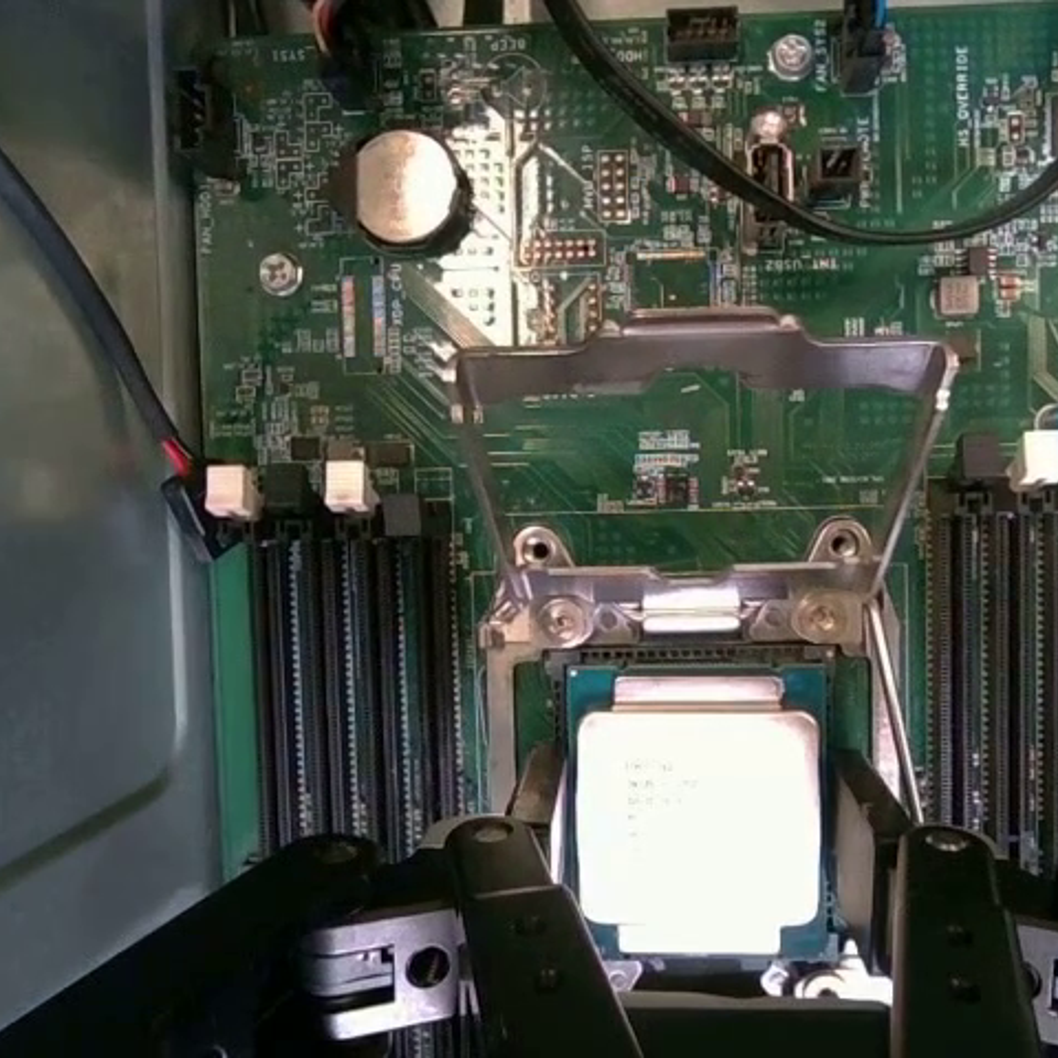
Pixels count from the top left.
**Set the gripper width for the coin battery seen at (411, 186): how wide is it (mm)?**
21mm or so.

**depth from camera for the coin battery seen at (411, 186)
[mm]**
About 155mm.

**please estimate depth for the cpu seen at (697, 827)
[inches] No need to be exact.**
Maybe 6in.

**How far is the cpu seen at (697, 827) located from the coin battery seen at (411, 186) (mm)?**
~122mm

